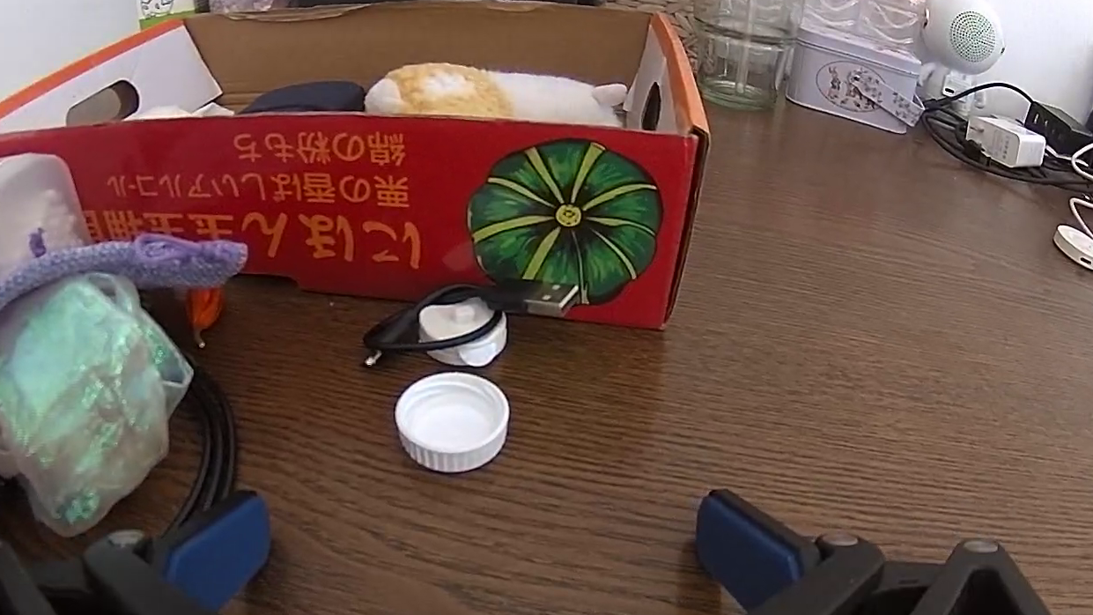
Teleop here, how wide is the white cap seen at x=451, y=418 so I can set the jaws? 3.0 cm.
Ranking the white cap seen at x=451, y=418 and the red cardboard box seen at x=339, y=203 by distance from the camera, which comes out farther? The red cardboard box.
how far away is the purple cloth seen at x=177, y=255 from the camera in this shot 16.7 cm.
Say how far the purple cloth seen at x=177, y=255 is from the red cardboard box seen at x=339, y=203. 6.1 cm.
